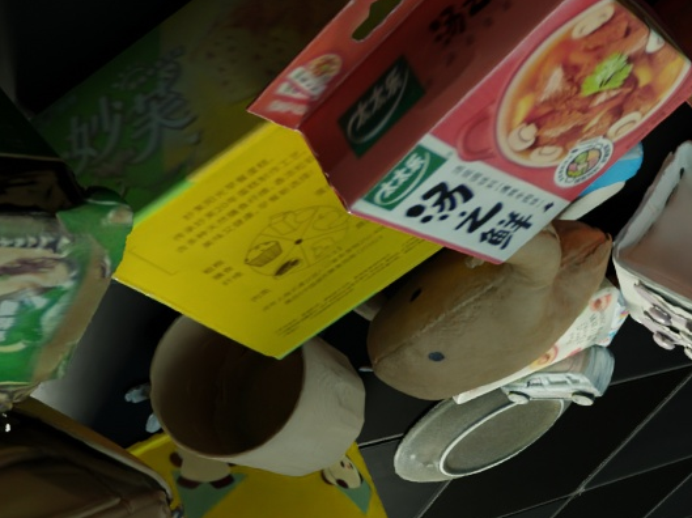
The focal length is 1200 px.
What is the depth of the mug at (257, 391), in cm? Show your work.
Opposite edges: (150, 383), (365, 416)
Real span: about 11.6 cm
Span in the image = sqrt((365 - 150)^2 + (416 - 383)^2) = 218 px
Distance from the camera = focal length * real span / span in the image = 1200 * 11.6 / 218 = 63.9 cm
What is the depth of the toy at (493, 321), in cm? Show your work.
Opposite edges: (367, 354), (615, 289)
Real span: about 13.1 cm
Span in the image = sqrt((615 - 367)^2 + (354 - 289)^2) = 256 px
Distance from the camera = focal length * real span / span in the image = 1200 * 13.1 / 256 = 61.4 cm
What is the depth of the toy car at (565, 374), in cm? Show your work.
Opposite edges: (510, 401), (613, 355)
Real span: about 8.0 cm
Span in the image = sqrt((613 - 510)^2 + (401 - 355)^2) = 113 px
Distance from the camera = focal length * real span / span in the image = 1200 * 8.0 / 113 = 85.0 cm
